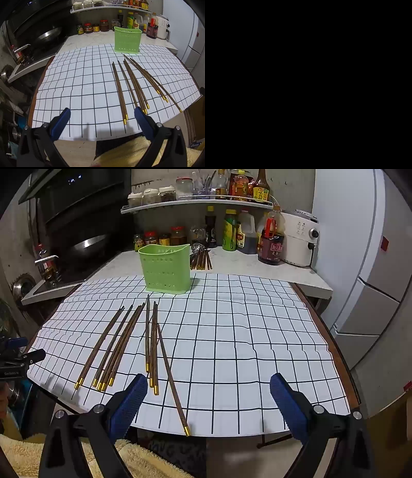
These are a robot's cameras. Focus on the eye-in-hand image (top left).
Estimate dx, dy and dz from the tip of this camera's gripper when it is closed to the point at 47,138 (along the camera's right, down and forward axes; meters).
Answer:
(-0.048, 0.011, -0.085)

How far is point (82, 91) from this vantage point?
266mm

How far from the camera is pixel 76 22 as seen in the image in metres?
0.601

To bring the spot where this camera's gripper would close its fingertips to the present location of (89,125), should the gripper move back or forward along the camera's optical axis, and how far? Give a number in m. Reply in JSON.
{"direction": "forward", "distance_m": 0.070}

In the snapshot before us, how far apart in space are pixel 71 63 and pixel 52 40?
415mm

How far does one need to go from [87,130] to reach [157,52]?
572 millimetres

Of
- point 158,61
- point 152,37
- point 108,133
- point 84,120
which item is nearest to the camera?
point 108,133

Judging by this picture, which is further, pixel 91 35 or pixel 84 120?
pixel 91 35

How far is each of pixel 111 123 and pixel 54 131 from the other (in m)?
0.169

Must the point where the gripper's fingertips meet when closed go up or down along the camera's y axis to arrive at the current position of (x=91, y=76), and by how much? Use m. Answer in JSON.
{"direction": "up", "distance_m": 0.077}

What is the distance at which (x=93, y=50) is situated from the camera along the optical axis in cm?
43.4

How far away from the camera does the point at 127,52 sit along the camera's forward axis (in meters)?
0.390

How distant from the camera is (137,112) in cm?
10.2

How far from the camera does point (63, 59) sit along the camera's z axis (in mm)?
402

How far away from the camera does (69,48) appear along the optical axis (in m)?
0.498

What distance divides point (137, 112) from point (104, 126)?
0.128 metres

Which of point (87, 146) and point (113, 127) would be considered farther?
point (87, 146)

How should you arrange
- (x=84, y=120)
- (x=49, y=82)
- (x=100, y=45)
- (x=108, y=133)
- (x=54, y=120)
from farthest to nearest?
(x=100, y=45), (x=49, y=82), (x=84, y=120), (x=108, y=133), (x=54, y=120)

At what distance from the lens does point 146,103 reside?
221mm

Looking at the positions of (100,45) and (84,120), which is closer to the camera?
(84,120)

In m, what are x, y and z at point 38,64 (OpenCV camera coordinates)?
(-0.541, -0.187, 0.481)

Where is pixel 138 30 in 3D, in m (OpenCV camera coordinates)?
(0.200, -0.311, 0.318)

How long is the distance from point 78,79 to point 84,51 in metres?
0.224

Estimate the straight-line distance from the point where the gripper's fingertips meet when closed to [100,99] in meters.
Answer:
0.116

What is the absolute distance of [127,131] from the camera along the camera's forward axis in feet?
0.602

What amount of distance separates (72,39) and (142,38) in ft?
2.193

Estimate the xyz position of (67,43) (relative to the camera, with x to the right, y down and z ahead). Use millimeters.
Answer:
(-318, -399, 592)
